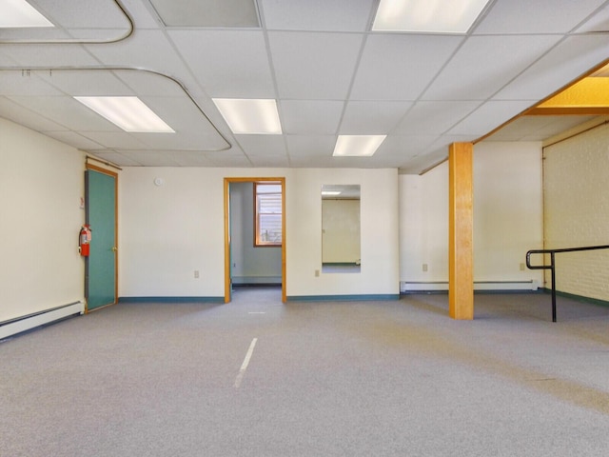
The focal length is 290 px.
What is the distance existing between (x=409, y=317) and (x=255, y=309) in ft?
7.82

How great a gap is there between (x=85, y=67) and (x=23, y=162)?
2140mm

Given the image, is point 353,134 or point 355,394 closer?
point 355,394

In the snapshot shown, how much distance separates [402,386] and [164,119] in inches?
140

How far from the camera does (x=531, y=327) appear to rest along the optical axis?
363 cm

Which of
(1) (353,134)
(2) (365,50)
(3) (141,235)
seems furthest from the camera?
(3) (141,235)

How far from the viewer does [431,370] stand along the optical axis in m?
2.49

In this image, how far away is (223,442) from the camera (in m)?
1.65

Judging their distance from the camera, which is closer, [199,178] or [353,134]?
[353,134]

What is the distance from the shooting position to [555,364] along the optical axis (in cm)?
260

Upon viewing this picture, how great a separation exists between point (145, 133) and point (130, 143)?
1.85 feet

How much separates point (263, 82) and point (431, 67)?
1.37 m

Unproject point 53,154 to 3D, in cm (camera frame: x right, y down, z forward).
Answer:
(-342, -101, 398)

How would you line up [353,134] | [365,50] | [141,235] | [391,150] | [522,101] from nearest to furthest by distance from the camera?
[365,50] → [522,101] → [353,134] → [391,150] → [141,235]

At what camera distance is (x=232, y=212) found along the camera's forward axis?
721cm

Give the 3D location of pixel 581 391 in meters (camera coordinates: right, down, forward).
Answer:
(2.05, 1.21, 2.15)

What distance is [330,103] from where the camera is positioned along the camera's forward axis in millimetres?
2871

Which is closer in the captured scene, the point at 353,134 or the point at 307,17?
the point at 307,17

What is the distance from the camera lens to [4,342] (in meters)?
3.22

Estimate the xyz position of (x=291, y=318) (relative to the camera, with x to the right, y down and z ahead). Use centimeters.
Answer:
(-19, 130, 421)

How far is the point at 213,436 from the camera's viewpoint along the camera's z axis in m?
1.70

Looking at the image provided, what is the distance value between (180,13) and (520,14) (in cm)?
205

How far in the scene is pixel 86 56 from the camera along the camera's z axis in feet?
7.06
